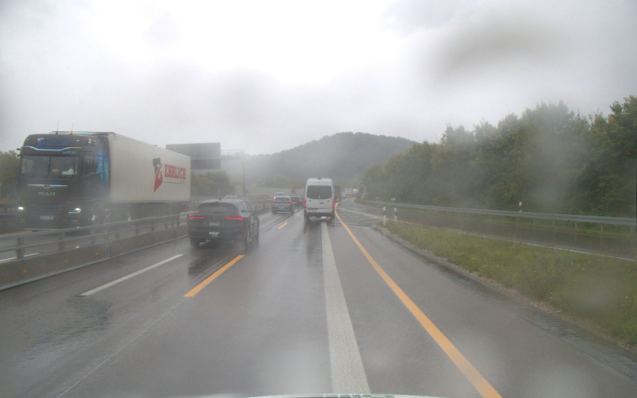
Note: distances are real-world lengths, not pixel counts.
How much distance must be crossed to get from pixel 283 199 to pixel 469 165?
699 inches

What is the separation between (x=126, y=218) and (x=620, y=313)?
1261cm

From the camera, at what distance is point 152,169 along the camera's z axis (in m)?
27.8

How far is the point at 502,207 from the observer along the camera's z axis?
4166cm

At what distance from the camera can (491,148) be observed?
46.0 meters

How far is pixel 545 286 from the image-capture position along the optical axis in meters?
8.72

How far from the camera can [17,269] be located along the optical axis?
361 inches

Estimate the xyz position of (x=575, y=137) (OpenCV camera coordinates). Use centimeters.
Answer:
(1598, -352, 3405)

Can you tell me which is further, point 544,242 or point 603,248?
point 544,242

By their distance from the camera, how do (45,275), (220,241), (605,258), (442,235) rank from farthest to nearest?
(442,235) → (220,241) → (605,258) → (45,275)

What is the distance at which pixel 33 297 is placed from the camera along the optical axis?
8.89 meters

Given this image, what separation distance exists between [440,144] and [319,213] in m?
32.3

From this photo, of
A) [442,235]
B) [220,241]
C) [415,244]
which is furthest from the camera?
[442,235]

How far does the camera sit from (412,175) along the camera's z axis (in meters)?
69.6

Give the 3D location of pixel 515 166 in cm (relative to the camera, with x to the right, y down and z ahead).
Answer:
(1637, -237, 4572)

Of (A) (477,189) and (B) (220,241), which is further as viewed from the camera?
(A) (477,189)

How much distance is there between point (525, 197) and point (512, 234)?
21661 millimetres

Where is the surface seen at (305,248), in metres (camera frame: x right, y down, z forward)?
(-1.12, 3.13, 33.07)

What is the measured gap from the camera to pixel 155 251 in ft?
54.8

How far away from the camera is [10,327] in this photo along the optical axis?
908cm

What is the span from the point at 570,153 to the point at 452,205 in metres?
18.0

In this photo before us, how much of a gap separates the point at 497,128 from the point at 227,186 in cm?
3642

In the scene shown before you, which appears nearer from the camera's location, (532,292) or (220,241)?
(532,292)
